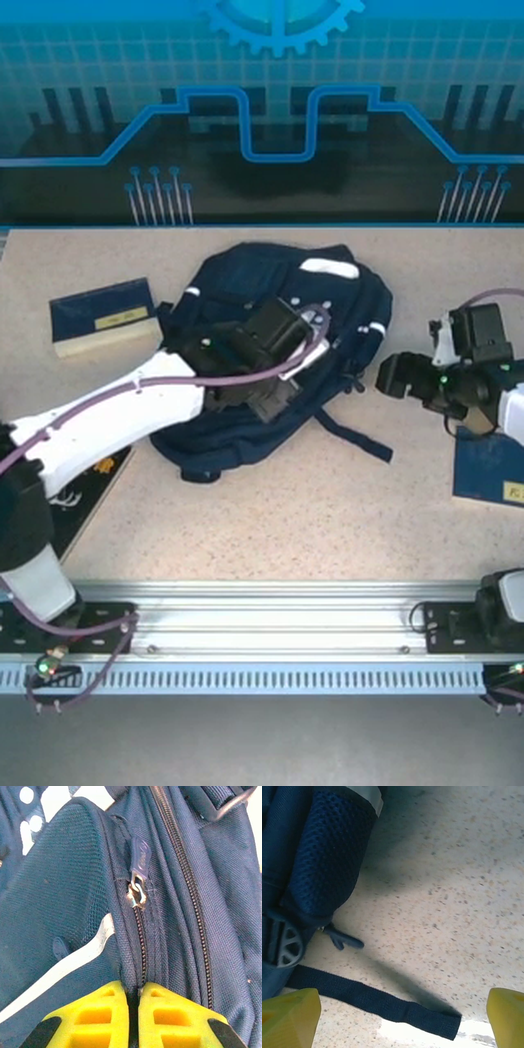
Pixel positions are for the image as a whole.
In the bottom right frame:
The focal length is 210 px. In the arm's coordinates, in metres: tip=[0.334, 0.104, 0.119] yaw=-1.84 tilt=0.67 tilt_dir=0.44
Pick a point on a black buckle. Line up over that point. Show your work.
Black buckle: at (281, 944)
Where the gripper would land: (459, 960)
Error right in the image: about -0.074 m
Error up in the image: about 0.022 m
Image right, in the arm's axes = (cos(yaw), sin(yaw)) = (cos(-1.84), sin(-1.84)) = (-0.266, -0.964)
Image up, in the arm's axes = (-sin(yaw), cos(yaw)) = (0.964, -0.266)
Move = error right * image right + error up * image up = -0.074 * (-0.266, -0.964) + 0.022 * (0.964, -0.266) = (0.041, 0.065) m
New position = tip + move = (0.334, 0.104) + (0.041, 0.065) = (0.375, 0.169) m
Distance to move = sqrt(0.041^2 + 0.065^2) = 0.077 m
Lined up before the move (within 0.02 m)? 0.077 >= 0.02, so no
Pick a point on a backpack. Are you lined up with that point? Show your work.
Backpack: at (290, 867)
Where the gripper would land: (459, 960)
Error right in the image: about -0.069 m
Error up in the image: about 0.066 m
Image right, in the arm's axes = (cos(yaw), sin(yaw)) = (cos(-1.84), sin(-1.84)) = (-0.266, -0.964)
Image up, in the arm's axes = (-sin(yaw), cos(yaw)) = (0.964, -0.266)
Move = error right * image right + error up * image up = -0.069 * (-0.266, -0.964) + 0.066 * (0.964, -0.266) = (0.082, 0.049) m
New position = tip + move = (0.334, 0.104) + (0.082, 0.049) = (0.416, 0.153) m
Distance to move = sqrt(0.082^2 + 0.049^2) = 0.096 m
Lined up (within 0.02 m)? 0.096 >= 0.02, so no
